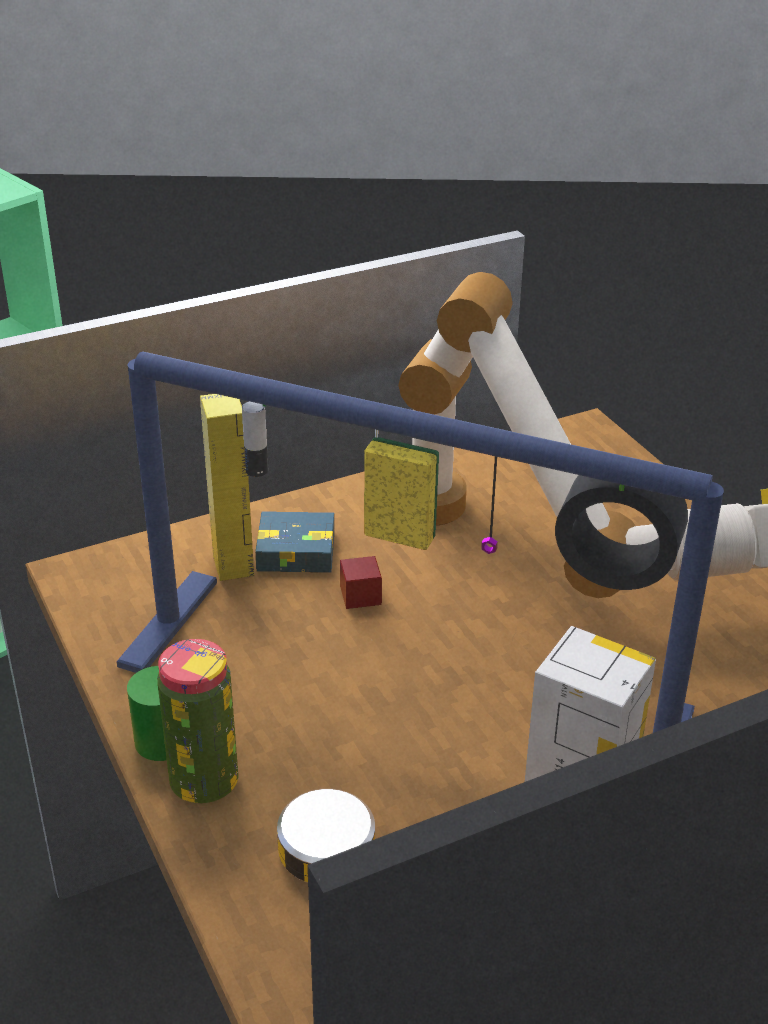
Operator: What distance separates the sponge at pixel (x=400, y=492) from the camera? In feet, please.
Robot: approximately 4.0 feet
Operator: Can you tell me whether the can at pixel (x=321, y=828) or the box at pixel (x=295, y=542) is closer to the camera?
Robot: the can
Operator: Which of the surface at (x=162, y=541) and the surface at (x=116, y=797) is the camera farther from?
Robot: the surface at (x=116, y=797)
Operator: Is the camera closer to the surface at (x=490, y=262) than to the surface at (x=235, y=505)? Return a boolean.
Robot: false
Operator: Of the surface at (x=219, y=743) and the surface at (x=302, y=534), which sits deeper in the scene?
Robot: the surface at (x=302, y=534)
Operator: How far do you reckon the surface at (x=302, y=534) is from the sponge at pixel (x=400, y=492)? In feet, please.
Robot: approximately 1.2 feet
